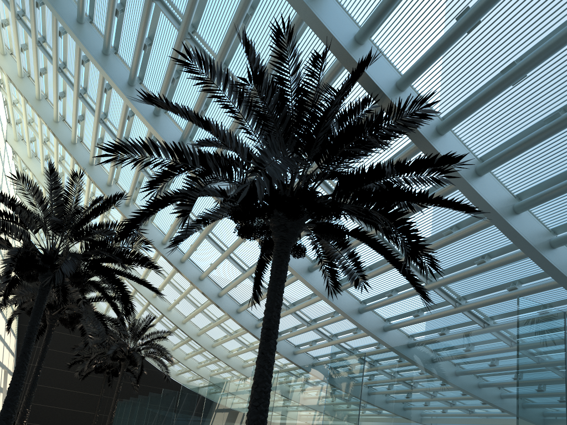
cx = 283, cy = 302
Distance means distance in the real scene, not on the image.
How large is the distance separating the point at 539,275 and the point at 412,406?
6104 mm

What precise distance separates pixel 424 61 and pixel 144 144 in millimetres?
4241

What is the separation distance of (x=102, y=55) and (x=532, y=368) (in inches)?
501

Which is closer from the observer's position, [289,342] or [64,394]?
[289,342]

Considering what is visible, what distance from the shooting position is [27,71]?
17.4m

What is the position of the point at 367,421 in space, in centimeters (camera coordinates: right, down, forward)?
(104, 147, 594)

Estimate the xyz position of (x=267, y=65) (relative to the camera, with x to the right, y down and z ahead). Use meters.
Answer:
(-0.30, -4.40, 8.97)

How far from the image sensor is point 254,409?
612cm

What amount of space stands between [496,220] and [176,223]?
10.8 metres

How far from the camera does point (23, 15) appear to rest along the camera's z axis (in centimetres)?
1489

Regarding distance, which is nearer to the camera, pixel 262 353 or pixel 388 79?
pixel 262 353

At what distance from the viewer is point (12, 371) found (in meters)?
29.8

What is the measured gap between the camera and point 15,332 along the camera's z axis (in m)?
30.7

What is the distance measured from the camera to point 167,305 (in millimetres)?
23897

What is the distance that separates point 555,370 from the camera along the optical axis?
3.68 m

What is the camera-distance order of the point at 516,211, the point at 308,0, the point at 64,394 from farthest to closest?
1. the point at 64,394
2. the point at 516,211
3. the point at 308,0

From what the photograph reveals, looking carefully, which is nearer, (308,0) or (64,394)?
(308,0)

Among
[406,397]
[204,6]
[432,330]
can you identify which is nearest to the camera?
[406,397]

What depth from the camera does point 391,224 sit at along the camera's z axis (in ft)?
20.4

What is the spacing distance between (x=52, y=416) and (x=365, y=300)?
2641 centimetres

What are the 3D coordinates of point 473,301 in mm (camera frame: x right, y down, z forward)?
(4342, -9, 11020)

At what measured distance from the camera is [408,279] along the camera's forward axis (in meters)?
7.52

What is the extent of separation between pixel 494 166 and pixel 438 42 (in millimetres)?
2118
